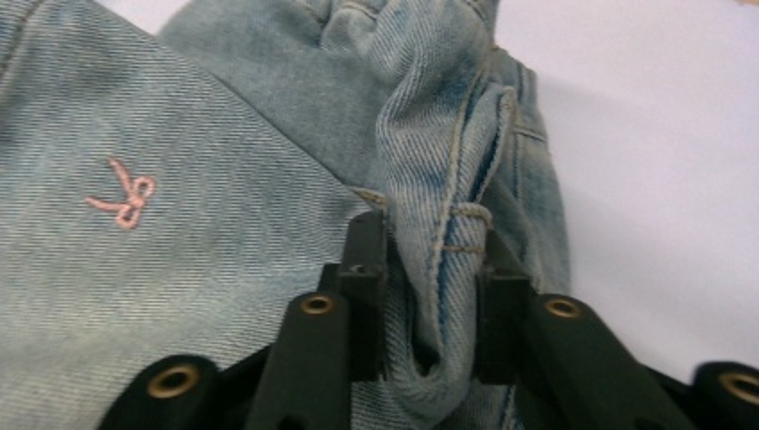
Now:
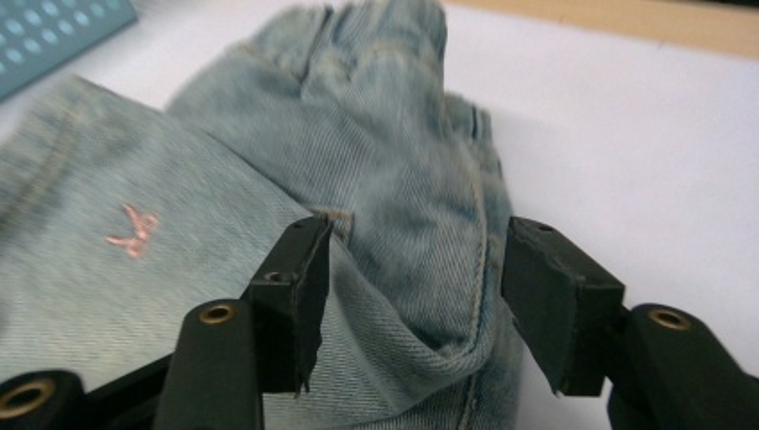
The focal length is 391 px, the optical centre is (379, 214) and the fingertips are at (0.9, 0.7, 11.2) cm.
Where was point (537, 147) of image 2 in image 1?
[592, 122]
